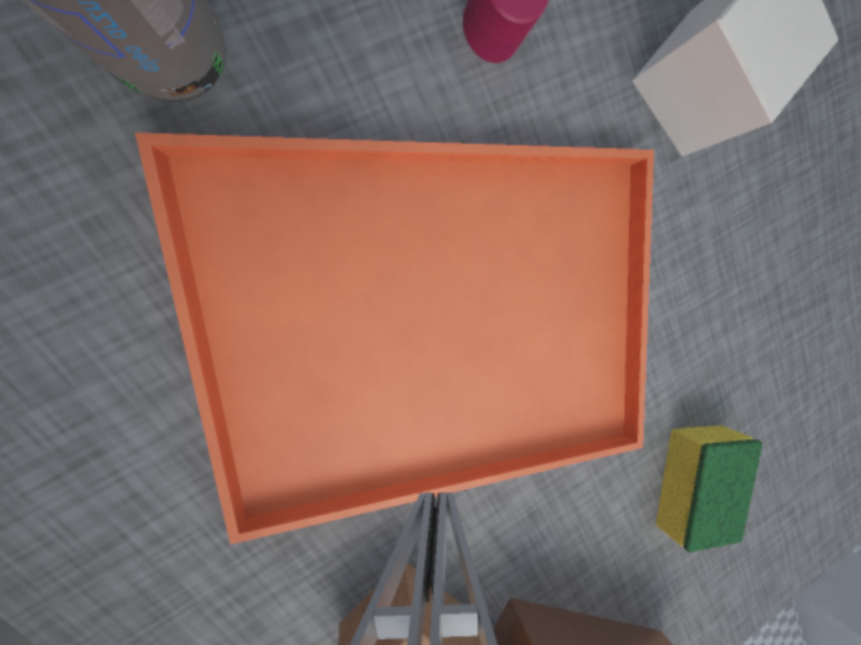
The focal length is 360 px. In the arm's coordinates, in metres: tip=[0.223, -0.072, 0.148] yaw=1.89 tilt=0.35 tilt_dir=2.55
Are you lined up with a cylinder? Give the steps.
Cylinder: pixel (500, 24)
Spot straight below the gripper: (392, 377)
Offset right in the image ≈ 0.061 m
Offset up in the image ≈ 0.179 m
Image right, in the arm's axes = (cos(yaw), sin(yaw)) = (cos(1.89), sin(1.89)) = (-0.314, 0.949)
Image up, in the arm's axes = (-sin(yaw), cos(yaw)) = (-0.949, -0.314)
Move = offset right · image right + offset up · image up = 0.061 · (-0.314, 0.949) + 0.179 · (-0.949, -0.314) = (-0.189, 0.002) m
Goal = tip + move = (0.223, -0.072) + (-0.189, 0.002) = (0.034, -0.070) m
Distance to move = √((-0.189)² + 0.002²) = 0.189 m
Lined up (within 0.02 m)? 0.189 ≥ 0.02, so no
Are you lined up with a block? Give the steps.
Block: pixel (733, 65)
Spot straight below the gripper: (392, 377)
Offset right in the image ≈ 0.180 m
Offset up in the image ≈ 0.163 m
Image right, in the arm's axes = (cos(yaw), sin(yaw)) = (cos(1.89), sin(1.89)) = (-0.314, 0.949)
Image up, in the arm's axes = (-sin(yaw), cos(yaw)) = (-0.949, -0.314)
Move = offset right · image right + offset up · image up = 0.180 · (-0.314, 0.949) + 0.163 · (-0.949, -0.314) = (-0.211, 0.120) m
Goal = tip + move = (0.223, -0.072) + (-0.211, 0.120) = (0.012, 0.048) m
Distance to move = √((-0.211)² + 0.120²) = 0.243 m
Lined up (within 0.02 m)? 0.243 ≥ 0.02, so no
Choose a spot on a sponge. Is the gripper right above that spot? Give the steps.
Sponge: pixel (707, 487)
Spot straight below the gripper: (392, 377)
Offset right in the image ≈ 0.223 m
Offset up in the image ≈ -0.101 m
Image right, in the arm's axes = (cos(yaw), sin(yaw)) = (cos(1.89), sin(1.89)) = (-0.314, 0.949)
Image up, in the arm's axes = (-sin(yaw), cos(yaw)) = (-0.949, -0.314)
Move = offset right · image right + offset up · image up = 0.223 · (-0.314, 0.949) + (-0.101) · (-0.949, -0.314) = (0.026, 0.243) m
Goal = tip + move = (0.223, -0.072) + (0.026, 0.243) = (0.249, 0.171) m
Distance to move = √(0.026² + 0.243²) = 0.244 m
Lined up (within 0.02 m)? 0.244 ≥ 0.02, so no
